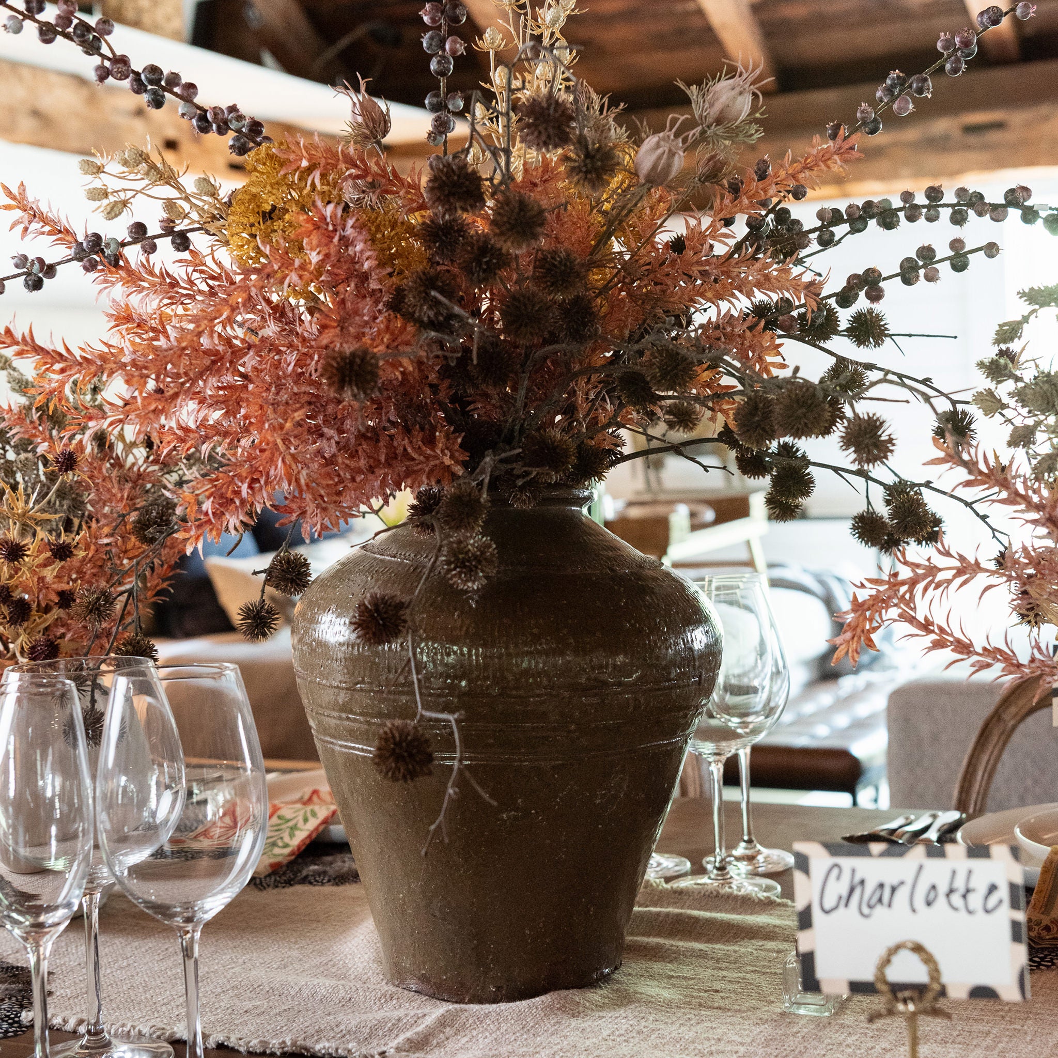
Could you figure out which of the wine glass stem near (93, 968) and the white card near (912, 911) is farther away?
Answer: Of the wine glass stem near (93, 968) and the white card near (912, 911), the one sitting further away is the wine glass stem.
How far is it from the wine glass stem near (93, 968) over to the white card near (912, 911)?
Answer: The Euclidean distance from the wine glass stem near (93, 968) to the white card near (912, 911) measures 50.4 centimeters.
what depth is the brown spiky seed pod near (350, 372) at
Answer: The range from the camera to the brown spiky seed pod near (350, 372) is 101.8 centimeters.
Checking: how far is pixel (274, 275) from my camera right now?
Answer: Seen from the camera, pixel (274, 275) lies at a depth of 112.5 centimeters.
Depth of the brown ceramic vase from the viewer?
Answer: From where the picture was taken, the brown ceramic vase is about 116.1 centimeters away.
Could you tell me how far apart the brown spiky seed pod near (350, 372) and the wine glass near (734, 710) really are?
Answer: Going straight from the brown spiky seed pod near (350, 372) to the wine glass near (734, 710) covers 61.1 centimeters.
